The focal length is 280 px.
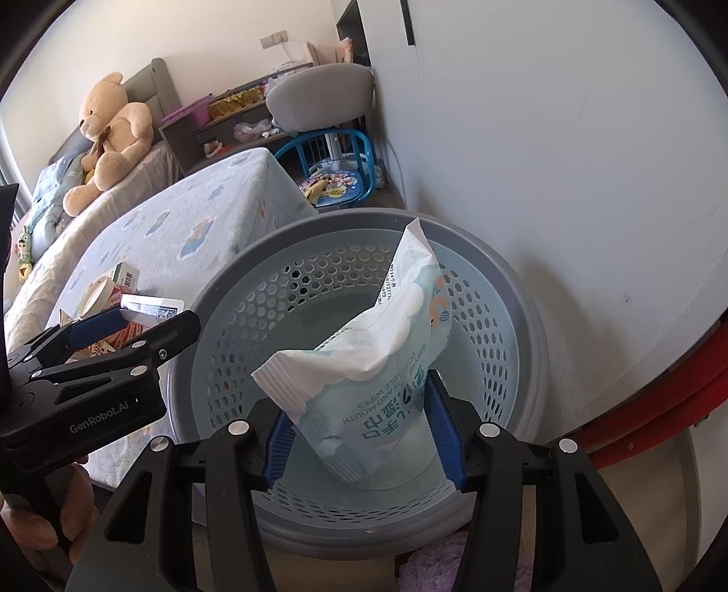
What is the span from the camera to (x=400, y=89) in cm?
50.5

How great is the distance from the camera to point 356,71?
0.653 metres

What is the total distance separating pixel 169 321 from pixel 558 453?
16.9 centimetres

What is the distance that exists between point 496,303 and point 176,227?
47.8 centimetres

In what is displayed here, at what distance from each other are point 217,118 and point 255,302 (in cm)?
172.2

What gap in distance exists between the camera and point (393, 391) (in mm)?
94

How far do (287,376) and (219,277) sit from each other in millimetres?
174

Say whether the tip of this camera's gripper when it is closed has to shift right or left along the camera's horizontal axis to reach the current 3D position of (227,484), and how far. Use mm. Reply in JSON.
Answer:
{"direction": "left", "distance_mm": 34}

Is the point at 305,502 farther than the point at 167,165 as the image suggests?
No

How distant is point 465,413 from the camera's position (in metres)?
0.084

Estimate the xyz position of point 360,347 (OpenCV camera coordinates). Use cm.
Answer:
(-0.2, 1.5, 9.6)

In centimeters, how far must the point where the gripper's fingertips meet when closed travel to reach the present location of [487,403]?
12.4

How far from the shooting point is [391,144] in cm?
79.4

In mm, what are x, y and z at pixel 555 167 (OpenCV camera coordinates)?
(155, -111, 167)

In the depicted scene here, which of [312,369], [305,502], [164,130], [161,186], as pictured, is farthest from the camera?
[161,186]

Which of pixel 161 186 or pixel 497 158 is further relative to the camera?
pixel 161 186

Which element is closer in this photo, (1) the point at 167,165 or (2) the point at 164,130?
(2) the point at 164,130

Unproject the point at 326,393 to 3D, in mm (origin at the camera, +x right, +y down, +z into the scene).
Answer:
(-12, 27, 84)

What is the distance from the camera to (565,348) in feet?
0.695

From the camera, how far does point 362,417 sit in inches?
3.57

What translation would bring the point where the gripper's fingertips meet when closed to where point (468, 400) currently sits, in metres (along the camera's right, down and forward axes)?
(0.096, 0.052, 0.108)

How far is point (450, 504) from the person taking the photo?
0.100 metres

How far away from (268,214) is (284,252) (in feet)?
0.762

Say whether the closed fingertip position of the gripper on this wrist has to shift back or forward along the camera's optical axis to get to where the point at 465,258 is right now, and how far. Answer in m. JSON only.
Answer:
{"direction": "forward", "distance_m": 0.082}

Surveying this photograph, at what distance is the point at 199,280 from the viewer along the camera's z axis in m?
0.272

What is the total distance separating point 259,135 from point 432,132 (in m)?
1.068

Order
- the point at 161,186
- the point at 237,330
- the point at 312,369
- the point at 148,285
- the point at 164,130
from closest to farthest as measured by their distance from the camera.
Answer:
the point at 312,369 < the point at 237,330 < the point at 148,285 < the point at 164,130 < the point at 161,186
